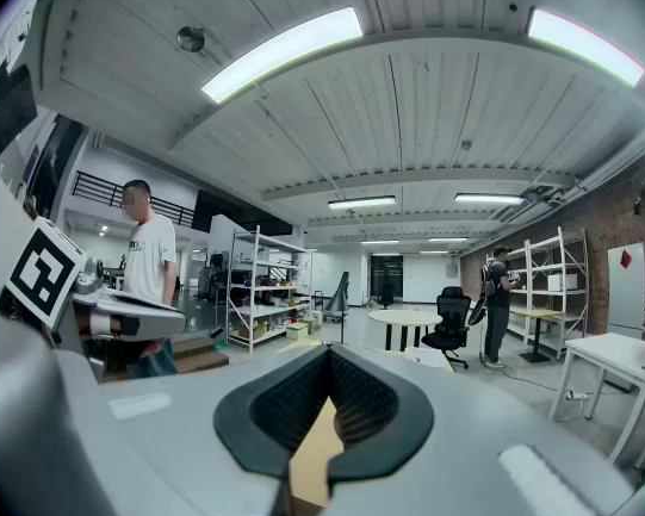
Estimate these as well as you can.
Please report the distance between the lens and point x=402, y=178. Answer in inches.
91.9
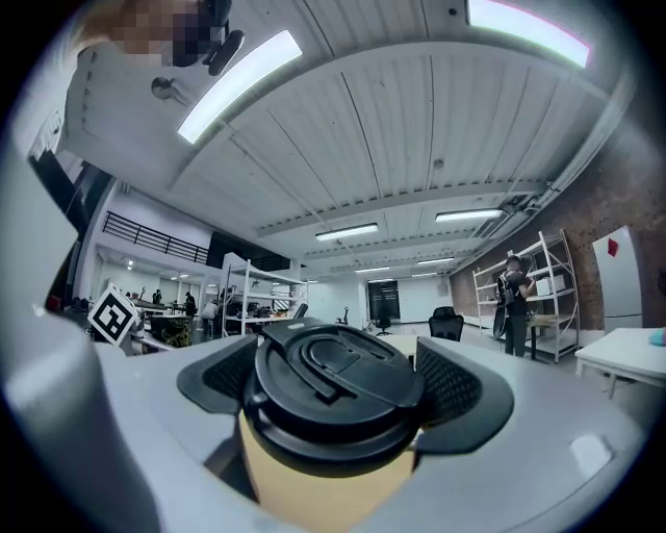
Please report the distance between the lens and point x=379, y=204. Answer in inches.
88.9
